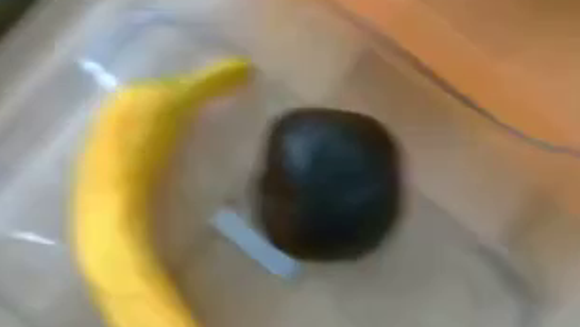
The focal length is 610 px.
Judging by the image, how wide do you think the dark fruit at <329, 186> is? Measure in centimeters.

5.0

